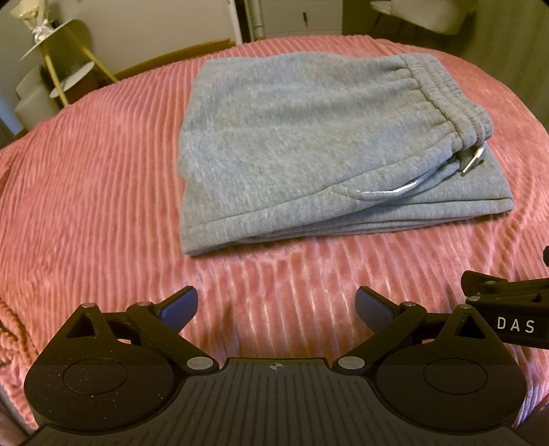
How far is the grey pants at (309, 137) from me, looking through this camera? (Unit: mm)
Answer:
200 millimetres
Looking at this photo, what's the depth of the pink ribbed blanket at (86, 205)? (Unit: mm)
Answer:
243 millimetres
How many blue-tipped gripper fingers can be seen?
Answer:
Two
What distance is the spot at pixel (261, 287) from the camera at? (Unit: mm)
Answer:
191 millimetres
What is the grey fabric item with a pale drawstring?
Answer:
It looks like a folded pair of sweatpants.
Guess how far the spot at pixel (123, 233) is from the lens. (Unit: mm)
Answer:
222 millimetres
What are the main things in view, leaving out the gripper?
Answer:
Folded clothing, a bedspread and background furniture
